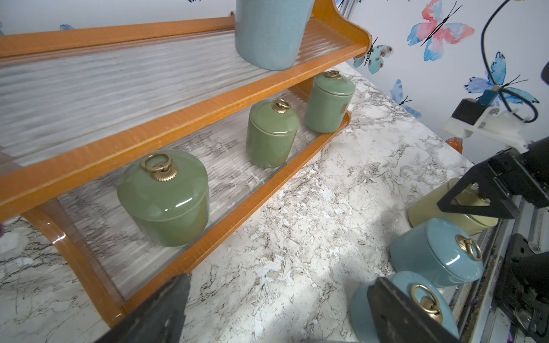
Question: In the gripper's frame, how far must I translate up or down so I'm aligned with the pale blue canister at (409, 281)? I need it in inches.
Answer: 3.5 inches down

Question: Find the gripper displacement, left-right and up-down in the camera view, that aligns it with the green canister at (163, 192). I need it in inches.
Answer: 3.8 inches left / 0.1 inches up

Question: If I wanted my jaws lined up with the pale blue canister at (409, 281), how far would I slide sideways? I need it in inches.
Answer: 5.2 inches right

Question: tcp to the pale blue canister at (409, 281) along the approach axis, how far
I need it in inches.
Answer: about 2.6 inches

